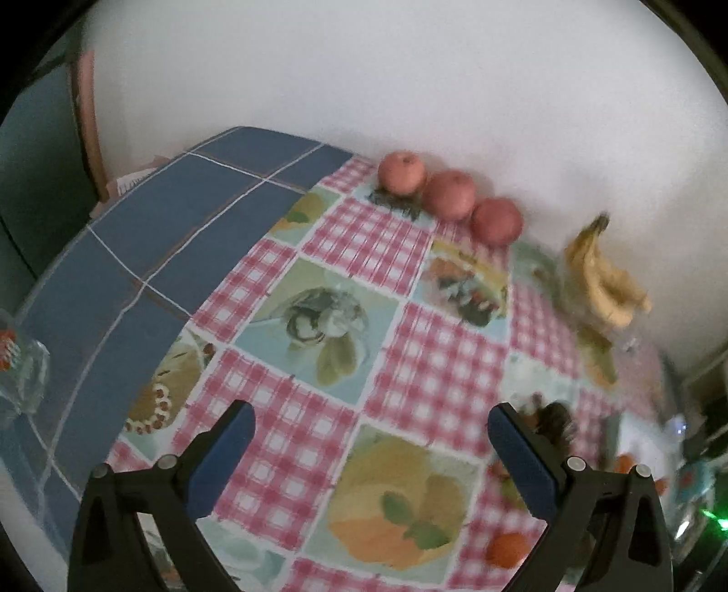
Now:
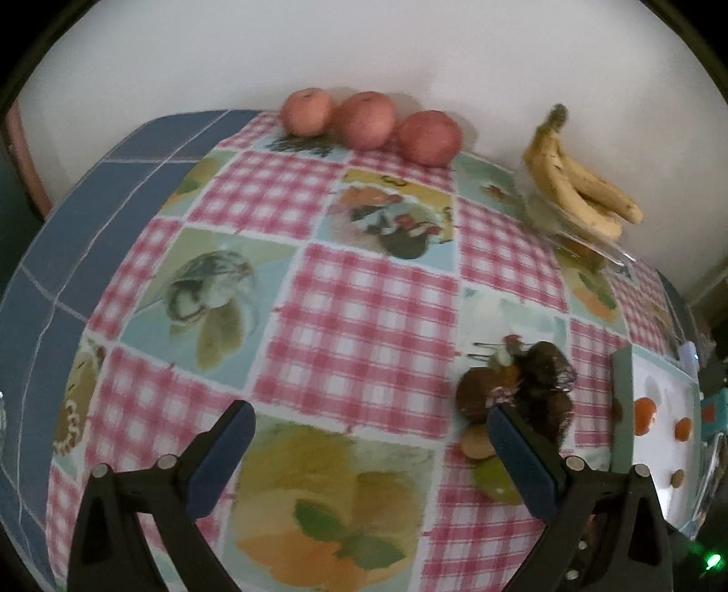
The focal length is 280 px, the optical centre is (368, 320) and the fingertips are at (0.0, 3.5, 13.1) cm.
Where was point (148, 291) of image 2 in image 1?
[264, 306]
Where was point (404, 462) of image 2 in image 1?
[459, 471]
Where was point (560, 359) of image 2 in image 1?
[567, 416]
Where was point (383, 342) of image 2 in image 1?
[455, 385]
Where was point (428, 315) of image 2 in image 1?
[485, 371]
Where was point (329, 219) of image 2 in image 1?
[422, 283]
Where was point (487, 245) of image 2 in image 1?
[529, 323]
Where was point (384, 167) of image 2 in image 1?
[460, 241]
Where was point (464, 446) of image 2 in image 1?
[497, 466]
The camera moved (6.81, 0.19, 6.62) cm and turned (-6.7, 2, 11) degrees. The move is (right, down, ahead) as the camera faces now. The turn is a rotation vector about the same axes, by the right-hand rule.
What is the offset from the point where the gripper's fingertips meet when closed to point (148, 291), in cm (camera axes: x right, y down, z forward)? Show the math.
Same point in image 1: (264, 306)
Lens distortion: too large to triangulate
Depth ≈ 16.8 cm
Right of the camera ≈ -17.2 cm
Down from the camera ≈ -2.2 cm
From the fingertips = (right, down, depth) − fingertips = (-17.2, -2.2, 16.8) − (0.0, 3.5, 13.1) = (-17.2, -5.7, 3.7) cm
If I closed now, would that point be between the fingertips? no
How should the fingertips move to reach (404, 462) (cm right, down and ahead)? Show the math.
Same point in image 1: (459, 471)
Lens distortion: too large to triangulate
Depth ≈ 15.0 cm
Right of the camera ≈ 2.1 cm
Down from the camera ≈ 8.4 cm
From the fingertips = (right, down, depth) − fingertips = (2.1, 8.4, 15.0) − (0.0, 3.5, 13.1) = (2.1, 4.9, 1.9) cm
If I closed now, would that point be between the fingertips? no
